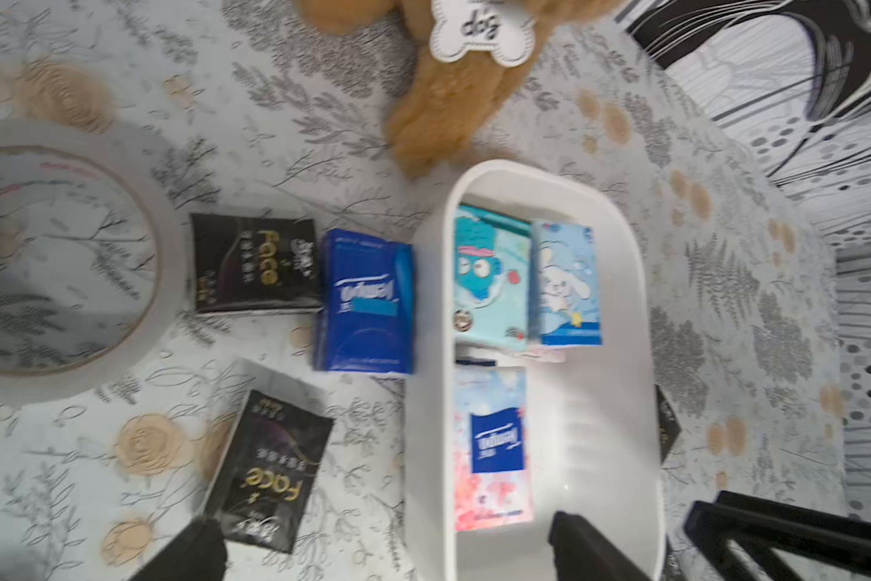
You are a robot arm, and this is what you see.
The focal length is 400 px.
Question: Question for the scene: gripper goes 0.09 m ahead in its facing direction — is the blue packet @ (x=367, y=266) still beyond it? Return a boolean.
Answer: true

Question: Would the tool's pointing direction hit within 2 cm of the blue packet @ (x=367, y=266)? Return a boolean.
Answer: true

